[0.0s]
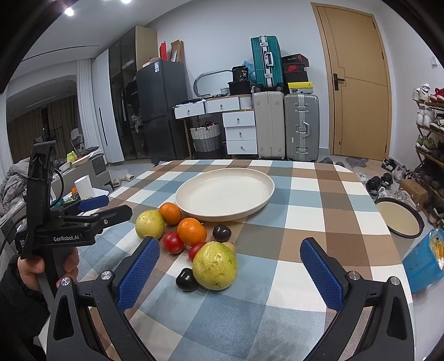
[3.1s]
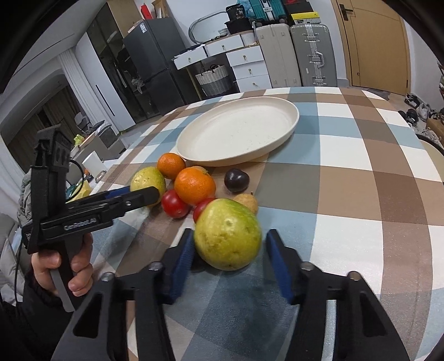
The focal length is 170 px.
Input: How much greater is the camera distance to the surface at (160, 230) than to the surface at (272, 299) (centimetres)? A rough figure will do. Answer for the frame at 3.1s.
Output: 8 cm
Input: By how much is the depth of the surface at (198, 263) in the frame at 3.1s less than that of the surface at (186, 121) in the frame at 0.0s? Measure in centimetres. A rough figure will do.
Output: 193 cm
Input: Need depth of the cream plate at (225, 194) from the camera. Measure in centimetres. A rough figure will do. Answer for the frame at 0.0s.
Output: 37 cm
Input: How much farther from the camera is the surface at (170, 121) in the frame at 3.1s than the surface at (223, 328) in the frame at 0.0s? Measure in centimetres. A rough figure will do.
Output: 34 cm
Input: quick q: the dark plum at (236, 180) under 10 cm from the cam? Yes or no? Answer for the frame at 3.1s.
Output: no
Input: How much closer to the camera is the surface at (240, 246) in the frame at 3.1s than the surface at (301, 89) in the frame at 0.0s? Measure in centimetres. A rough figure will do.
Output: 130 cm
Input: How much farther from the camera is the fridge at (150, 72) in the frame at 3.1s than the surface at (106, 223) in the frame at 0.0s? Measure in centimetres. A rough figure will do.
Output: 148 cm
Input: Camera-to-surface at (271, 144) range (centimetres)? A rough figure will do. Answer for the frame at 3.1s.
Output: 19 cm
